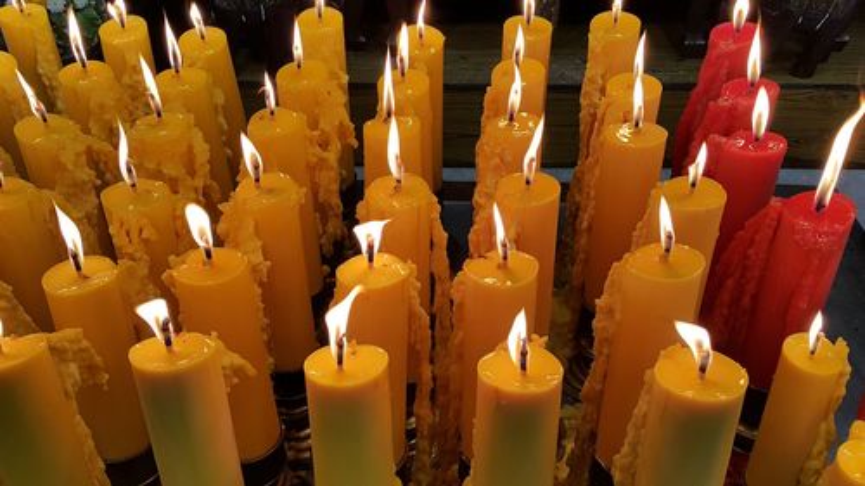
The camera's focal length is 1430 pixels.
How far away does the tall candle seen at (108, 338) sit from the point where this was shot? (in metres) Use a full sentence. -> The depth of the tall candle seen at (108, 338) is 1.037 meters.
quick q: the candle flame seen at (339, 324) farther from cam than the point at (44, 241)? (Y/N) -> N
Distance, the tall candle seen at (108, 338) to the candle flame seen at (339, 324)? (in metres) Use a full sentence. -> From the tall candle seen at (108, 338) to the candle flame seen at (339, 324) it is 0.232 meters.
